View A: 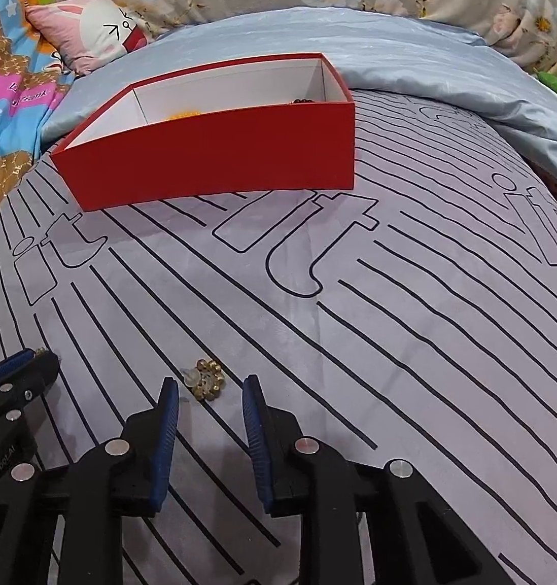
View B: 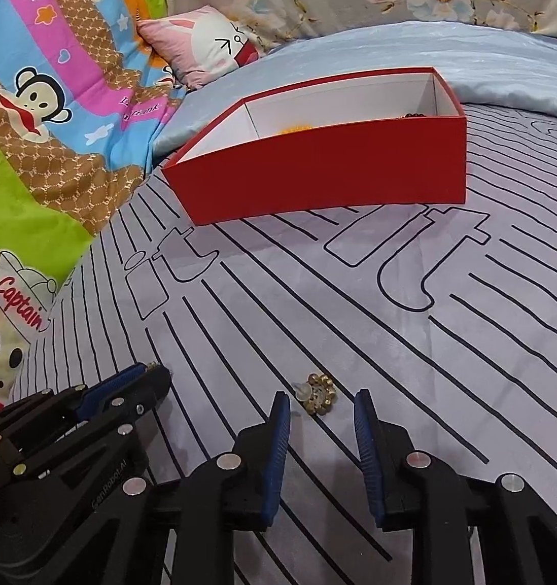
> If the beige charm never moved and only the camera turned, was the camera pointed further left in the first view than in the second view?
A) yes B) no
B) no
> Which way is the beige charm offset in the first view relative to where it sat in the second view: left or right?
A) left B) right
A) left
